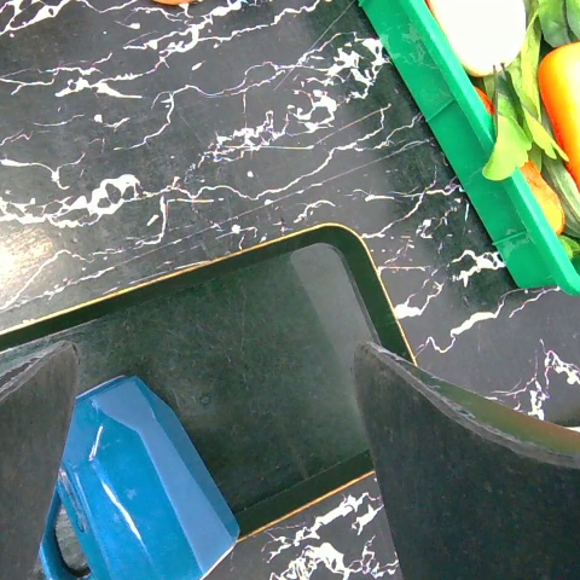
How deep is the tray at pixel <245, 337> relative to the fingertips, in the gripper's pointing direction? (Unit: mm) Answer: Approx. 123 millimeters
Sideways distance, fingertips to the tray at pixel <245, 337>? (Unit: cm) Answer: 2.0 centimeters right
